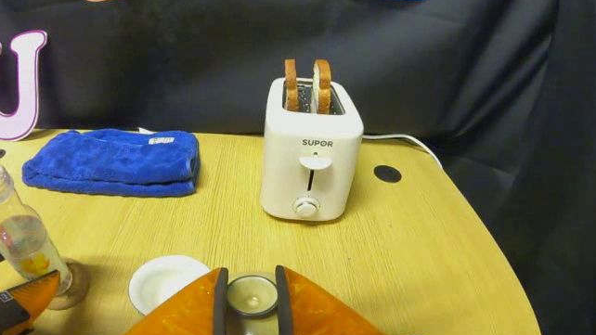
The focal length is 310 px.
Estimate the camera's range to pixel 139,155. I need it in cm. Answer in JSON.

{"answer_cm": 49.0}

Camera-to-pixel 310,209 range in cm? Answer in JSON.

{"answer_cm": 39.6}

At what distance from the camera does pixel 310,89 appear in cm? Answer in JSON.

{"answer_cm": 49.7}

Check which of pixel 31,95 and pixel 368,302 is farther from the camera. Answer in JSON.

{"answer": "pixel 31,95"}

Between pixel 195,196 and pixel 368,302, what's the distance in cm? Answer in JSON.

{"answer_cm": 32.0}

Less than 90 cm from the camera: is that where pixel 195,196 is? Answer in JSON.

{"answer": true}

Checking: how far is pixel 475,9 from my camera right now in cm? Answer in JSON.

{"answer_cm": 45.1}

